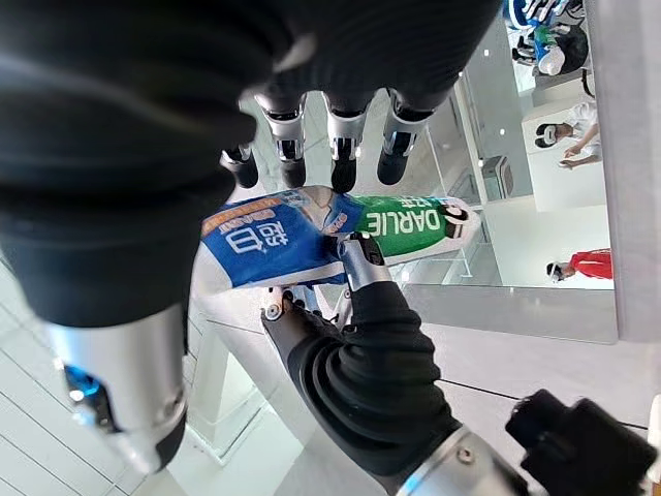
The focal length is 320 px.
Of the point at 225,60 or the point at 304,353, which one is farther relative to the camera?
the point at 304,353

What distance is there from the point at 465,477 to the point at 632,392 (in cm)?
63.3

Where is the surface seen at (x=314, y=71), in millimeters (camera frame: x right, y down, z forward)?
(0, -51, 87)

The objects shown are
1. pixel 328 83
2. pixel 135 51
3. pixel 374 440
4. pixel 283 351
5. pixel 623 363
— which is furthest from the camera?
pixel 623 363

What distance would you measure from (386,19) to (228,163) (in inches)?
4.01

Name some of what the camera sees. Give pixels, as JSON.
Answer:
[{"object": "tube", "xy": [309, 237]}]

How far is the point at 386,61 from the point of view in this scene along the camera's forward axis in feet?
0.276

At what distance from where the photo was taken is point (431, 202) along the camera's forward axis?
24.2 cm

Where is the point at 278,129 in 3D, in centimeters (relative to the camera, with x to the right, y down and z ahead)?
(-1.8, -6.5, 15.8)

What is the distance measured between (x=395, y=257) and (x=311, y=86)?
0.459 ft

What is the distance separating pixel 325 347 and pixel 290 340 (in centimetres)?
2.9

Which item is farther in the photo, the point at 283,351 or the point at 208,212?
the point at 283,351

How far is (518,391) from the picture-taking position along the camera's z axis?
0.666 m

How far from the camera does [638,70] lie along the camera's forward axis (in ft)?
1.120

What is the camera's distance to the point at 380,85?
95 millimetres

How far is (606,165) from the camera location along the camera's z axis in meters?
0.406

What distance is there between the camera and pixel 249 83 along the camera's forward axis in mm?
65

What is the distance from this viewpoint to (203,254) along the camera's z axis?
154 mm
